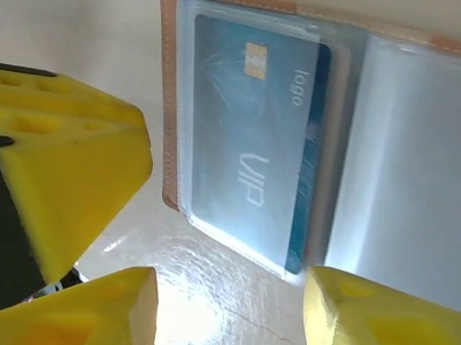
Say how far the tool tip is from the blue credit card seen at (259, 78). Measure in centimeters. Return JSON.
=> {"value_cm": 7.4}
